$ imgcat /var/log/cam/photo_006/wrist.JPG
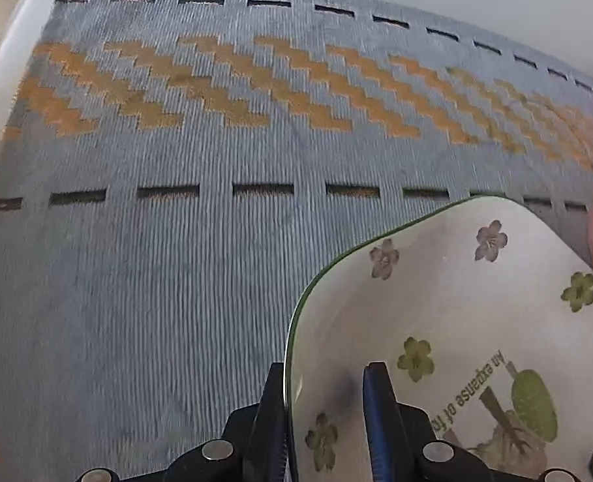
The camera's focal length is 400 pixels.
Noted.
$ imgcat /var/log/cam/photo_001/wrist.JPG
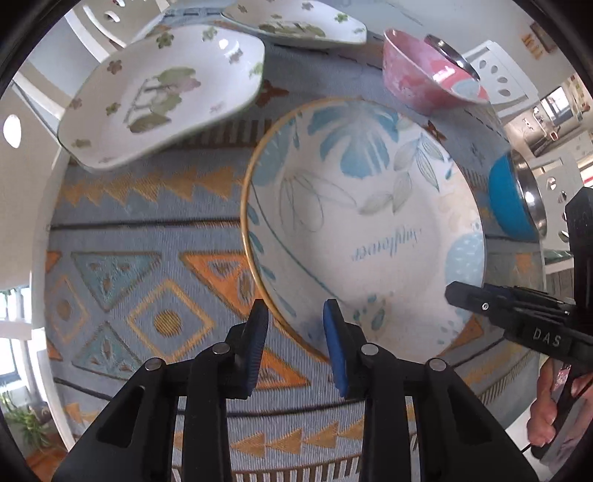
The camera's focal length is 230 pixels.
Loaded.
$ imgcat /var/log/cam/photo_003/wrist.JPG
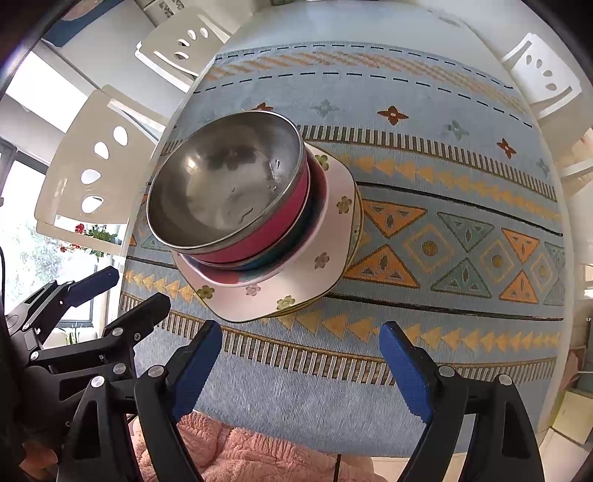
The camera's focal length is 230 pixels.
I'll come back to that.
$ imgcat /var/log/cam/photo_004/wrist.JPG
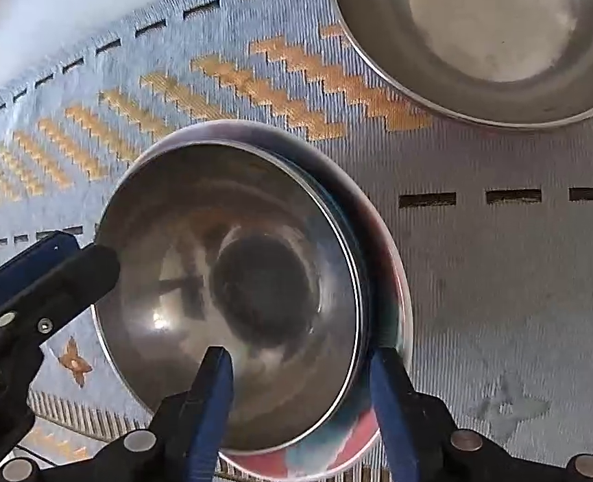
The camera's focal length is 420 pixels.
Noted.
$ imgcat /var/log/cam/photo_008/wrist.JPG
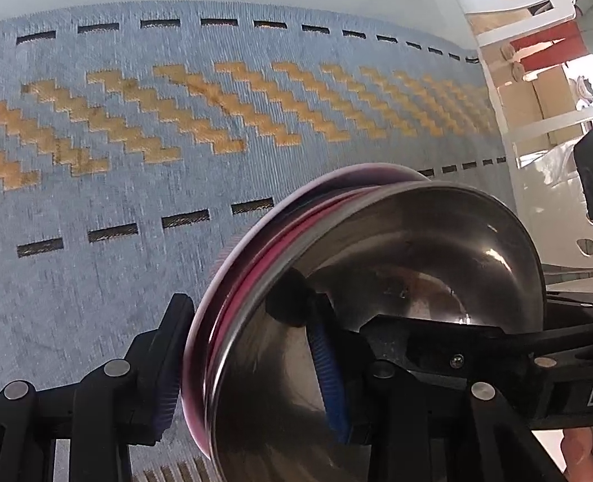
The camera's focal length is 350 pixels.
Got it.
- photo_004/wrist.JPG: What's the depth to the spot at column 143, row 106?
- 221 millimetres.
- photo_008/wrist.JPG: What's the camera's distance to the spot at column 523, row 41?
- 469 millimetres.
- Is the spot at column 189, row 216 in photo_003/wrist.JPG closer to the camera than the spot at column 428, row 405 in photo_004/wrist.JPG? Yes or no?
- No.
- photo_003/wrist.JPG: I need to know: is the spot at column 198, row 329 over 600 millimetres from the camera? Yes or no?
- No.
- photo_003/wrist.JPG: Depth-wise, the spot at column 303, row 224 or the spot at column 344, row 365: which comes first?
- The spot at column 303, row 224.
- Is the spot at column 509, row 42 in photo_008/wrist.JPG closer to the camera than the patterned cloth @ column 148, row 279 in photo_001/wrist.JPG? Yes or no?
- No.
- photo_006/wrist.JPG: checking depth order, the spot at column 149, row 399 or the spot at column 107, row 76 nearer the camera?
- The spot at column 149, row 399.
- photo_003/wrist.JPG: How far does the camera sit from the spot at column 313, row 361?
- 222 millimetres.
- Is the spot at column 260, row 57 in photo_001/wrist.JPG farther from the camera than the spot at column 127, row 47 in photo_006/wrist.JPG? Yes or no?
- No.
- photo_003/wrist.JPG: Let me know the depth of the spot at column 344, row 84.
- 274 millimetres.
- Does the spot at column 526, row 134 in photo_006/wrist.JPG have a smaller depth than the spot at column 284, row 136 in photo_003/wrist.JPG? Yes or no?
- No.
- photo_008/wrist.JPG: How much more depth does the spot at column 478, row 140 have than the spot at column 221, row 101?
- 139 millimetres.
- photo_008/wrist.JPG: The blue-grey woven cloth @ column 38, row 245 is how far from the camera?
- 135 millimetres.
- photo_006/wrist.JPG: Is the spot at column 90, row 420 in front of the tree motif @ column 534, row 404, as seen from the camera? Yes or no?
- Yes.
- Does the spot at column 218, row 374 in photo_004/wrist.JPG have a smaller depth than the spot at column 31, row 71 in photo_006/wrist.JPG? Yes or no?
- Yes.
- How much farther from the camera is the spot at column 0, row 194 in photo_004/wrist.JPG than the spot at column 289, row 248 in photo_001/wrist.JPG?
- 159 millimetres.
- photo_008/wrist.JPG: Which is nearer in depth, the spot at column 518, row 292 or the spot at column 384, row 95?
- The spot at column 518, row 292.
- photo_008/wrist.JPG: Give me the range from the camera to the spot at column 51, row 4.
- 131 millimetres.
